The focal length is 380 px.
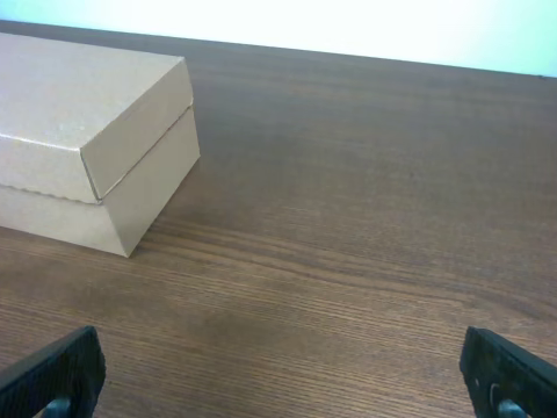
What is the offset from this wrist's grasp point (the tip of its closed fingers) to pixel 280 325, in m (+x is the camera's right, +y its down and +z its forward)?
(0.000, 0.042, 0.153)

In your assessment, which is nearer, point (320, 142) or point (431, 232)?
point (431, 232)

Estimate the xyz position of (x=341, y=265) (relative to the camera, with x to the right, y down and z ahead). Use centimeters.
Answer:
(4.8, 4.2, 28.4)

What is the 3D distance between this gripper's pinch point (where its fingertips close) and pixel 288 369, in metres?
0.147

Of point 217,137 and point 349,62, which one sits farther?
point 349,62

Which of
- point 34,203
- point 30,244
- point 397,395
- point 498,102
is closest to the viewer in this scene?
point 397,395

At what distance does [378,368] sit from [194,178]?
0.742ft

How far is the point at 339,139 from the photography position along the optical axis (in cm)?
40.4

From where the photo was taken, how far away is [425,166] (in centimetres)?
37.3

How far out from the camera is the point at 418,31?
1.728 feet

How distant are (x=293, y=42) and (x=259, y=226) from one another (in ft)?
1.242

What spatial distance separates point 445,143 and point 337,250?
200 mm

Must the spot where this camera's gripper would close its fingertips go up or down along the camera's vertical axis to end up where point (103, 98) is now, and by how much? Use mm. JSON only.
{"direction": "up", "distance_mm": 109}

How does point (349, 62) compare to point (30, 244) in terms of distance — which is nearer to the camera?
point (30, 244)

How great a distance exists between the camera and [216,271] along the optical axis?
0.279 meters

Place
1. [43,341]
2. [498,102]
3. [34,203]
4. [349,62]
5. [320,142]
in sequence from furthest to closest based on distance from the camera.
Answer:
[349,62] → [498,102] → [320,142] → [34,203] → [43,341]

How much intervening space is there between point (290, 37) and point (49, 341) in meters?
0.505

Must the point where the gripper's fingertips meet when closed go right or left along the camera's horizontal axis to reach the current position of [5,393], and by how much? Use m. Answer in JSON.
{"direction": "left", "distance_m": 0.047}

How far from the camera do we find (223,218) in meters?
0.316

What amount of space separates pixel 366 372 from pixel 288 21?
501mm

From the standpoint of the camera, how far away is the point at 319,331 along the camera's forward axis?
24.6 cm

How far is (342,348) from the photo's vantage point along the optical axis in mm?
237

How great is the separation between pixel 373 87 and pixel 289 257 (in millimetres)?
307

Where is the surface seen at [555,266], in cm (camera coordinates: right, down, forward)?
(21.5, 4.5, 28.6)

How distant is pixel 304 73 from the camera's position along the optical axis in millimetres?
518

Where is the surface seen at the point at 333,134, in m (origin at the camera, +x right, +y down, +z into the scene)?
(0.061, -0.082, 0.411)

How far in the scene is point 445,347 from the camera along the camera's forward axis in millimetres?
238
